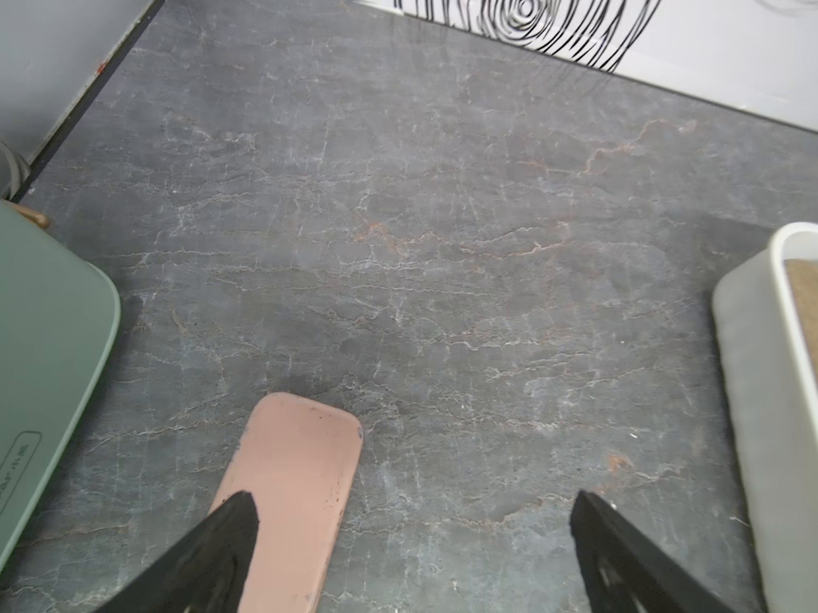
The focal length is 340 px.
How far into the scene is the green toaster near (x=8, y=371), counting from the camera?
161 millimeters

Relative to the gripper, how far over to the left or right is the green toaster near (x=8, y=371)?
left 191 millimeters

